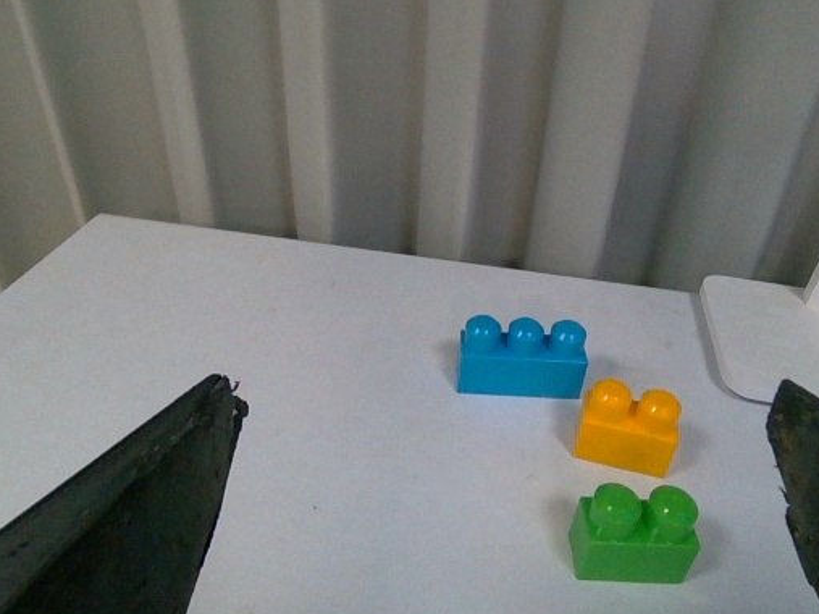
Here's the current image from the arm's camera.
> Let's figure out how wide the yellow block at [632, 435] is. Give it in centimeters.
6.6
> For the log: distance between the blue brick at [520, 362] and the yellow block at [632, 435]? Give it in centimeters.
9.7
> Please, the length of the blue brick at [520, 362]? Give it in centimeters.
9.5
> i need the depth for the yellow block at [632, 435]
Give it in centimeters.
43.3
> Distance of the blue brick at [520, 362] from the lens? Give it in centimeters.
48.9
